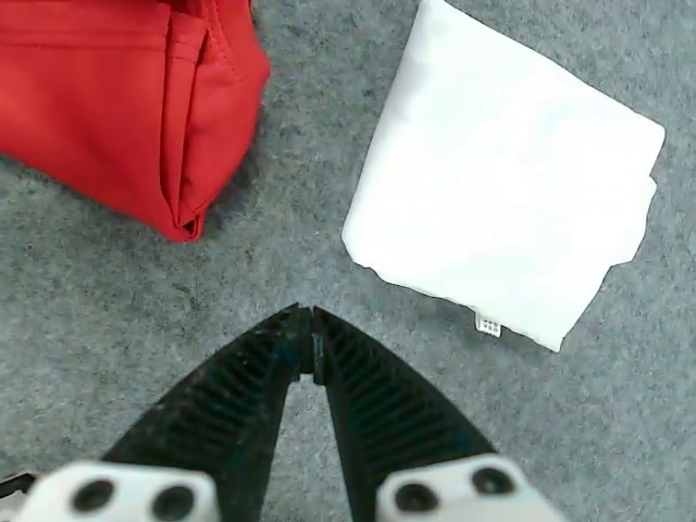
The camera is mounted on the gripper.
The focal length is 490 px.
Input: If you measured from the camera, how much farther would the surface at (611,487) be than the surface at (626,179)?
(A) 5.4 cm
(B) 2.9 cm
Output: (A)
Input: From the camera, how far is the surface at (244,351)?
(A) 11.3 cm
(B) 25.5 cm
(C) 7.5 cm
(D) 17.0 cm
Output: (A)
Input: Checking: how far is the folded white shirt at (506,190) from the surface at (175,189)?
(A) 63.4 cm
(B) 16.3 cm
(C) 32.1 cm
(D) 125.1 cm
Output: (B)
